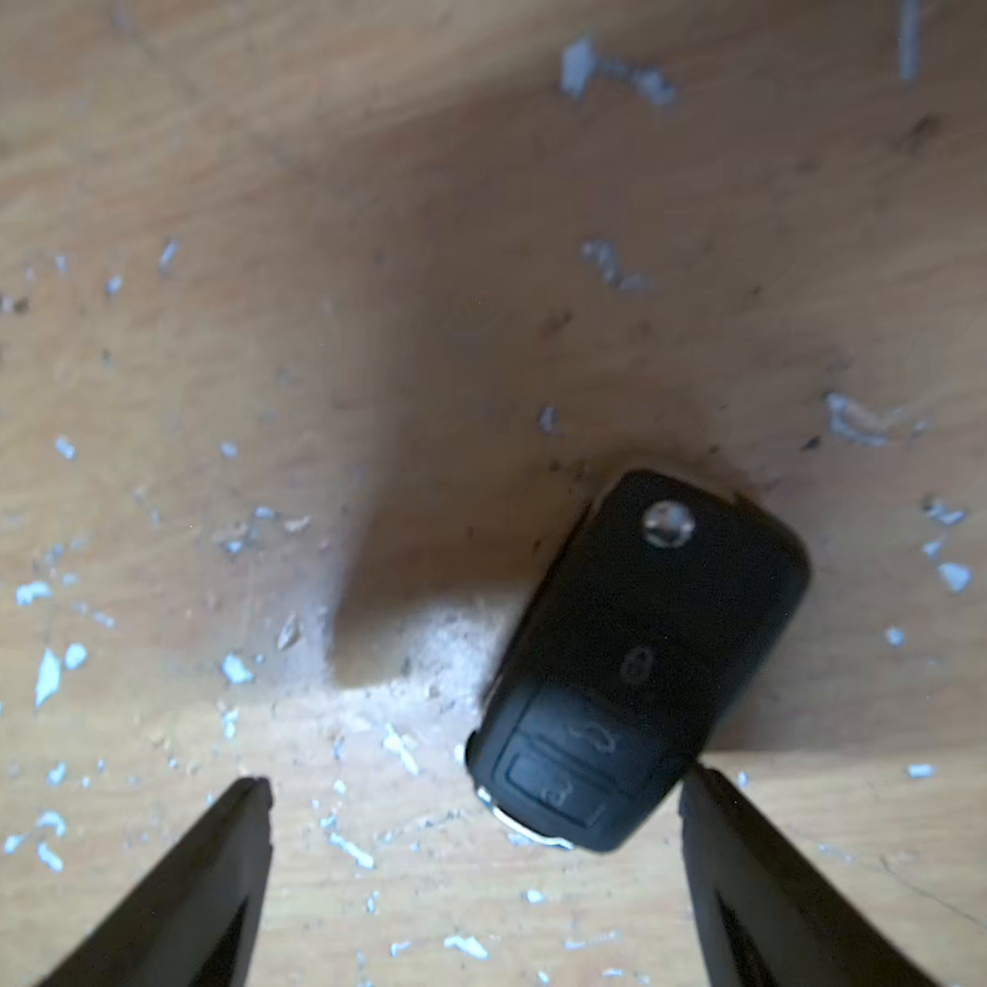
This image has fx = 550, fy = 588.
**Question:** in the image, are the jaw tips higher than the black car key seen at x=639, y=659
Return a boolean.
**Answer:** false

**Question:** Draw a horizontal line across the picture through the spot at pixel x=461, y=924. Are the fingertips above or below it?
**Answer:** above

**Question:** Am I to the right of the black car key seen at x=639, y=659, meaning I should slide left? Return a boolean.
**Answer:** false

